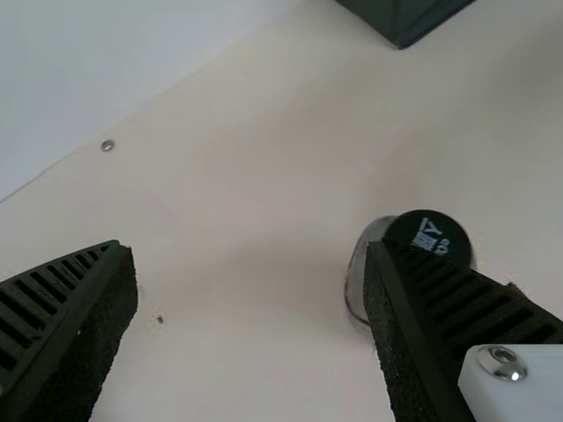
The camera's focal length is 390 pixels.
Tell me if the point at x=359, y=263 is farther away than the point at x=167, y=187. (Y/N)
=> N
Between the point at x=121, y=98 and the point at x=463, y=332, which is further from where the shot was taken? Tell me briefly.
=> The point at x=121, y=98 is the farther one.
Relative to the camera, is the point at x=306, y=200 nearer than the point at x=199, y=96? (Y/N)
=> Y
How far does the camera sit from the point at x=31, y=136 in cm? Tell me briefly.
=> I'd estimate 38.8 cm.
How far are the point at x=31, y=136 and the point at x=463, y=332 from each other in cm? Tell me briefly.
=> roughly 43.4 cm
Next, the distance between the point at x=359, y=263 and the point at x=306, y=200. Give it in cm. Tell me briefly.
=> I'd say 16.8 cm.
